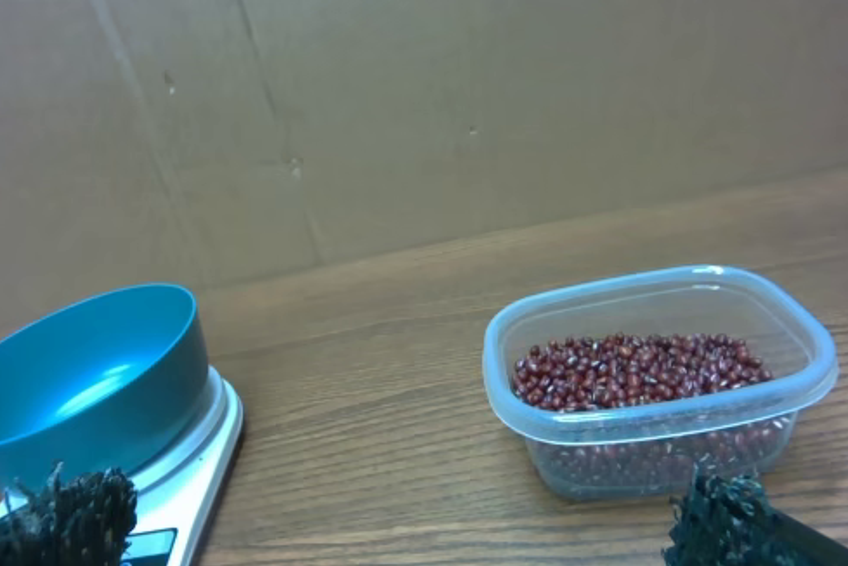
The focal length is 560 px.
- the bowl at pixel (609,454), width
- Maybe 0.150 m.
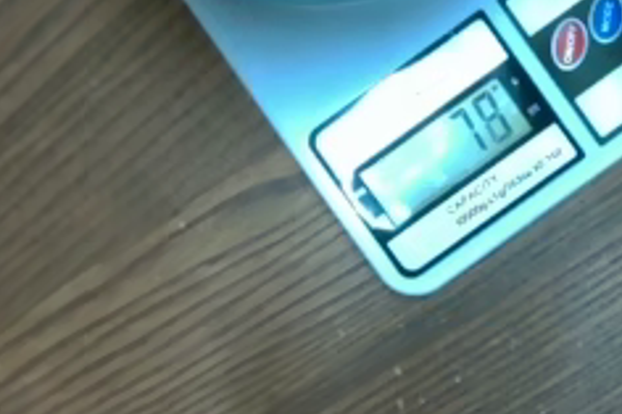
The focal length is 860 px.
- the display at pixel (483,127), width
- Maybe 0.020 m.
